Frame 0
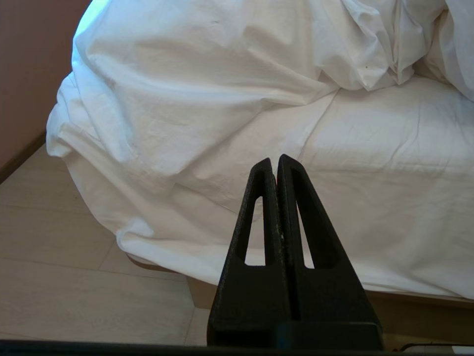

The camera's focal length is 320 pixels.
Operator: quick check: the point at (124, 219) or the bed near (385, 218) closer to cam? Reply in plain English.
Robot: The bed near (385, 218).
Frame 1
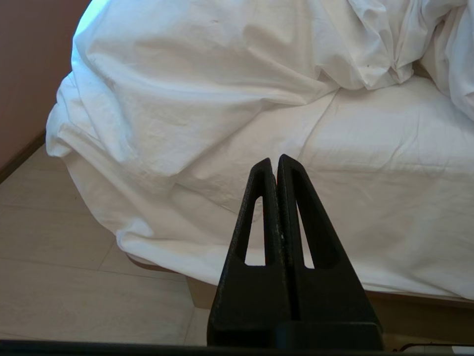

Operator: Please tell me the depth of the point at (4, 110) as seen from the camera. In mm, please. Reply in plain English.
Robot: About 1237 millimeters from the camera.
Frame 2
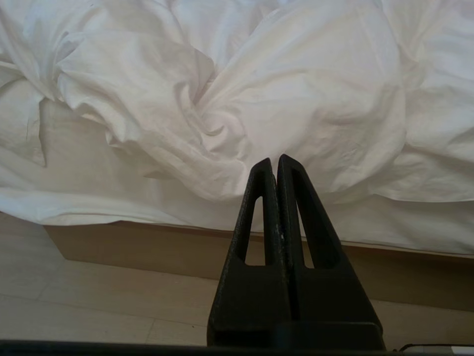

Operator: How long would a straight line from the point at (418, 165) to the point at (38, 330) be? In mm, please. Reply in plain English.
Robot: 935 millimeters
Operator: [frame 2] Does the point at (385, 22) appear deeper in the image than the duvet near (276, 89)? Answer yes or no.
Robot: Yes.
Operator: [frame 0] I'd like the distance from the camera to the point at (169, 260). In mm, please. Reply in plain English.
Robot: 542 millimeters or so.
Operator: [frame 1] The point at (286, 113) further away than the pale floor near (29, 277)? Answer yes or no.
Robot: No.
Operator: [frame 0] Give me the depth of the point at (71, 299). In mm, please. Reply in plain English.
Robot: Looks like 855 millimeters.
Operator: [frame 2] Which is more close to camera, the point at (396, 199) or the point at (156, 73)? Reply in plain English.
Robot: It looks like the point at (156, 73) is nearer.
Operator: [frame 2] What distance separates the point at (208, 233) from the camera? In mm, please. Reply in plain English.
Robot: The camera is 616 millimeters from the point at (208, 233).
